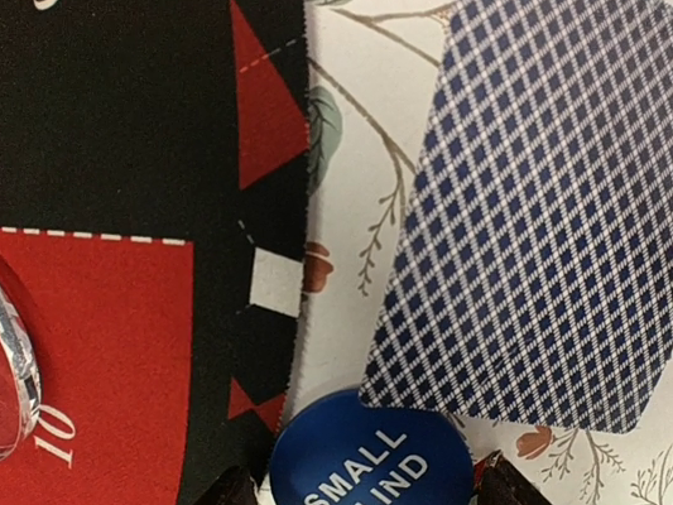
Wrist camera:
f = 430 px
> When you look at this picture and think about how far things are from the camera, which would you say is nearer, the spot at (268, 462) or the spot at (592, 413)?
the spot at (592, 413)
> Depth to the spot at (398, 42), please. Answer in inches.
3.2 inches
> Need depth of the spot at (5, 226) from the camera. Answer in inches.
3.3 inches
